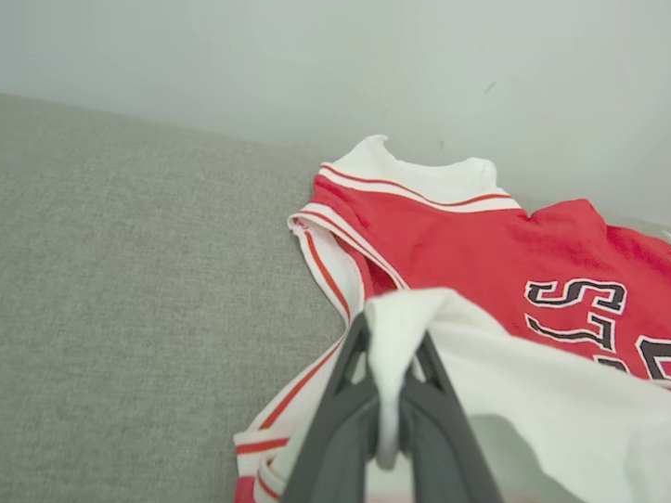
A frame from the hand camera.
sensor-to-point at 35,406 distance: 167 mm
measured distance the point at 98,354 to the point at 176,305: 38 mm
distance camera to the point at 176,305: 212 mm
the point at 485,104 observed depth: 599 mm
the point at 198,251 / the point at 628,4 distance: 581 mm
